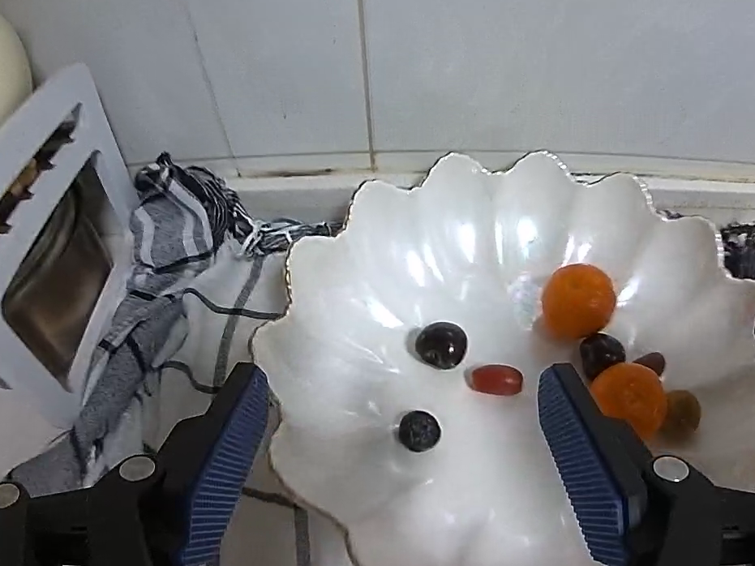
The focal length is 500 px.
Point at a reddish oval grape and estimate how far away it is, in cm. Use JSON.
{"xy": [500, 380], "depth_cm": 26.5}
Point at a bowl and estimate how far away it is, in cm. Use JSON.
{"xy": [469, 520], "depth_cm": 21.9}
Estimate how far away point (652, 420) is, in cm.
22.3
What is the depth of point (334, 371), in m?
0.256
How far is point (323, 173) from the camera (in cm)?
36.5
